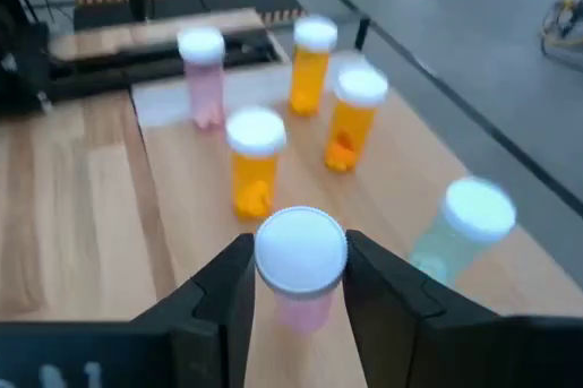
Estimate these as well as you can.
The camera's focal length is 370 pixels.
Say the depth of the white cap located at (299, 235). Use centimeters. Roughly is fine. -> 10 centimeters.
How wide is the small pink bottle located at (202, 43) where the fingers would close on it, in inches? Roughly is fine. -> 1 inch.
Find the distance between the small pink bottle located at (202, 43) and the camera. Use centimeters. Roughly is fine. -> 21 centimeters.
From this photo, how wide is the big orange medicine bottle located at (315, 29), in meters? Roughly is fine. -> 0.02 meters.
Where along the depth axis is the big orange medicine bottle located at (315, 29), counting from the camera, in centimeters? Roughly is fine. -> 23 centimeters.
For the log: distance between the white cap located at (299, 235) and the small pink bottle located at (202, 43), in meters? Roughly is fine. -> 0.15 meters.
